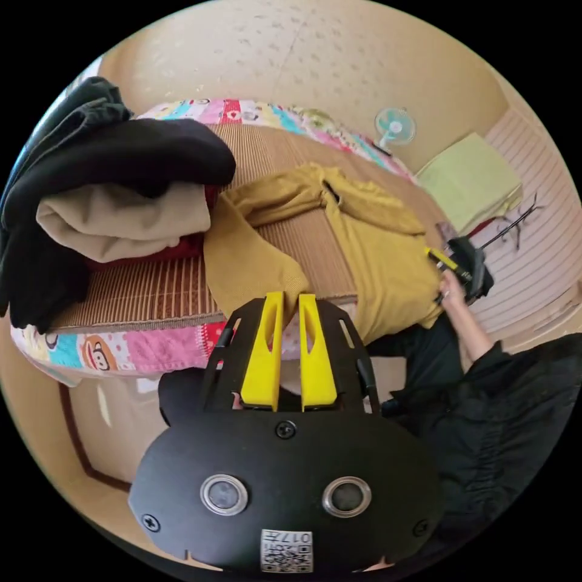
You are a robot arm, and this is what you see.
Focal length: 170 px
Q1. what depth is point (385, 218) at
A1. Roughly 49.1cm.

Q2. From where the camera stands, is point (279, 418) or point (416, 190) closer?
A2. Point (279, 418).

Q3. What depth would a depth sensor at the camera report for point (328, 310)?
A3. Roughly 10.7cm.

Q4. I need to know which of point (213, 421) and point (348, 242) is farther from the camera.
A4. Point (348, 242).

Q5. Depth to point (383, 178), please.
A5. Roughly 71.4cm.

